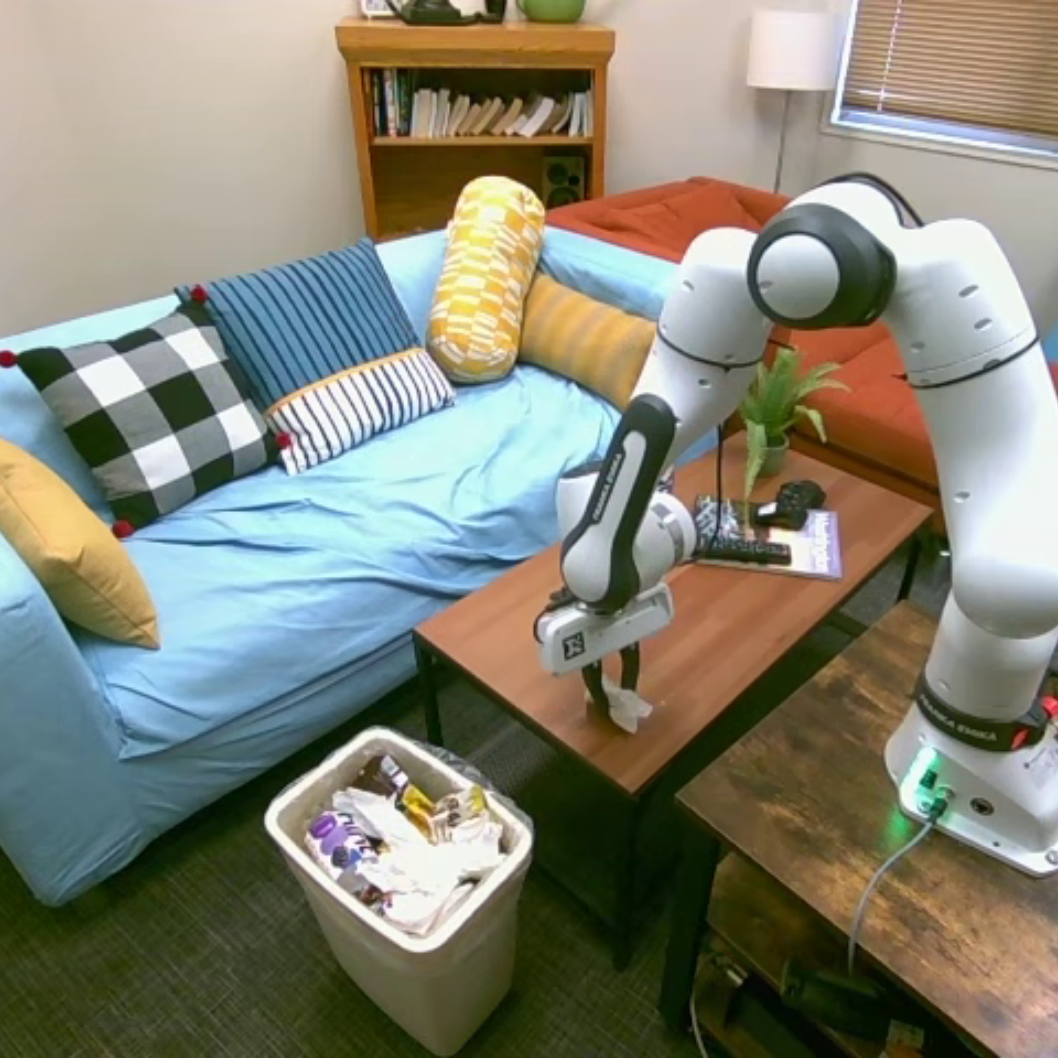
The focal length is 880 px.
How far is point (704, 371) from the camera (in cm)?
86.3
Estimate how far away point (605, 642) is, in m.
1.14
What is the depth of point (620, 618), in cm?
114.3
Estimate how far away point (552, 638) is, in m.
1.08
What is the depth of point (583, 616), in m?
1.10
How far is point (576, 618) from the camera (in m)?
1.10
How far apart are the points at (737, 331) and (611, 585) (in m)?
0.29
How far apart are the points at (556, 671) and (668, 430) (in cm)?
37.8
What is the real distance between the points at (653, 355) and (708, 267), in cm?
10.9
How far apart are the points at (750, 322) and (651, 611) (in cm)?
45.5
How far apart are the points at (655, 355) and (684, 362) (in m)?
0.04
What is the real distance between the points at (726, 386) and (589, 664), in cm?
43.4
